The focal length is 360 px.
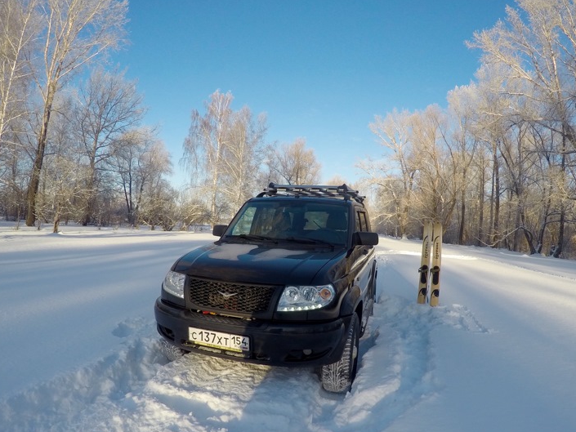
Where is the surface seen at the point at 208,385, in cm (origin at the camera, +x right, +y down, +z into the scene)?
(-64, 138, 287)

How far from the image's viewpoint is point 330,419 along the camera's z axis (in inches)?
97.6

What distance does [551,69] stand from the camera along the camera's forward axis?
54.6 feet

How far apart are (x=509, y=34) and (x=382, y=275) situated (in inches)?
654

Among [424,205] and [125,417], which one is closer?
[125,417]

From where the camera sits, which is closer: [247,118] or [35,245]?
[35,245]

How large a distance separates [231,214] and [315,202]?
86.2ft

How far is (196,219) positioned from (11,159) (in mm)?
11015

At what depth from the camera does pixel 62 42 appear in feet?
63.8

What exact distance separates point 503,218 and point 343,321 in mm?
33484

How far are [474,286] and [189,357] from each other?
5816mm

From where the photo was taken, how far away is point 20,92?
66.5 ft

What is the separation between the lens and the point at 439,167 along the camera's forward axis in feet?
91.9

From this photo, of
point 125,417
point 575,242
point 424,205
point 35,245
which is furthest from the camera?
point 424,205

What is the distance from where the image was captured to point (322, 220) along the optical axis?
3.96 m

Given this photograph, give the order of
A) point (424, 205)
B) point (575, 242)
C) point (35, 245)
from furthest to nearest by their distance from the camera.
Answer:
point (424, 205)
point (575, 242)
point (35, 245)

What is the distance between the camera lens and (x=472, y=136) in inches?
1085

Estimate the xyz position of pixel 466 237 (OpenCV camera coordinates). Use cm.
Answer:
(1801, 217, 3436)

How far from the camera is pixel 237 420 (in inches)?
94.8

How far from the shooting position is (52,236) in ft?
44.4

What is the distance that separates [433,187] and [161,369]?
28.6m

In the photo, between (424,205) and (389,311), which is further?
(424,205)

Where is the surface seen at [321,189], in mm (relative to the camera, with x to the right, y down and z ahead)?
(500, -364, 5150)
